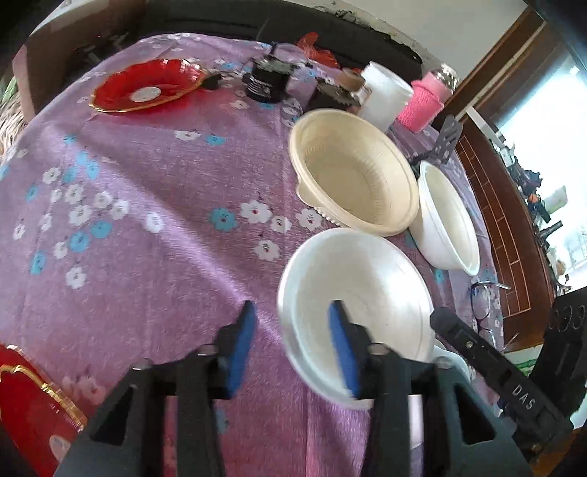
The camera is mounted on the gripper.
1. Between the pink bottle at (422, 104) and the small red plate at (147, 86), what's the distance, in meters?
0.503 meters
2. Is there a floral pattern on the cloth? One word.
Yes
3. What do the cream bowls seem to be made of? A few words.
Smooth plastic
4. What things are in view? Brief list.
Bowls, red dishes, pink bottle, jars, white cup, purple cloth, gripper
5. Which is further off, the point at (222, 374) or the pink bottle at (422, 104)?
the pink bottle at (422, 104)
